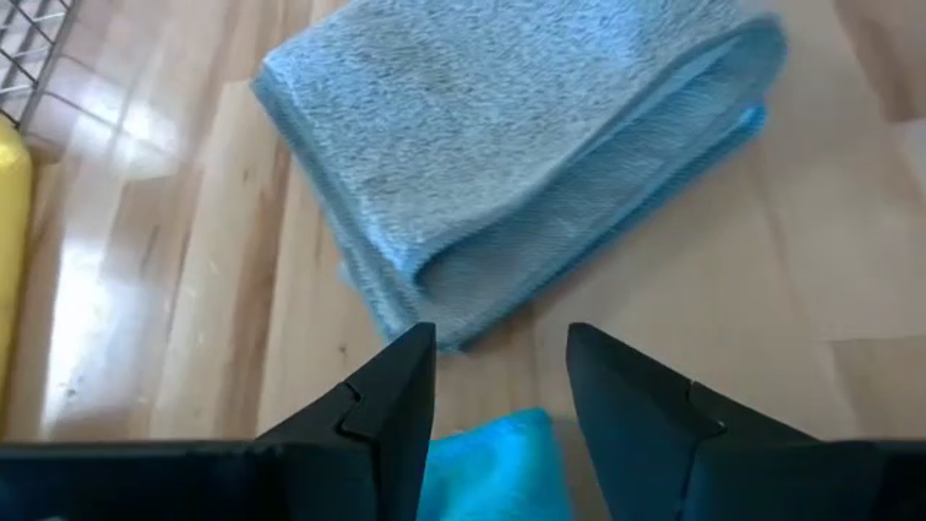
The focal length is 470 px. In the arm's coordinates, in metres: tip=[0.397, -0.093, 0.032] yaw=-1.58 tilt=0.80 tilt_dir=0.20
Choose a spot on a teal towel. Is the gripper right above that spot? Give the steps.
Teal towel: pixel (497, 123)
Spot straight below the gripper: (527, 380)
Gap right in the image ≈ -0.005 m
Gap up in the image ≈ 0.089 m
Image right, in the arm's axes = (cos(yaw), sin(yaw)) = (cos(-1.58), sin(-1.58)) = (-0.009, -1.000)
Image up, in the arm's axes = (-sin(yaw), cos(yaw)) = (1.000, -0.009)
Move = gap right · image right + gap up · image up = -0.005 · (-0.009, -1.000) + 0.089 · (1.000, -0.009) = (0.089, 0.004) m
Goal = tip + move = (0.397, -0.093) + (0.089, 0.004) = (0.486, -0.089) m
Length of the move = √(0.089² + 0.004²) = 0.089 m
Lined up (within 0.02 m)? 0.089 ≥ 0.02, so no
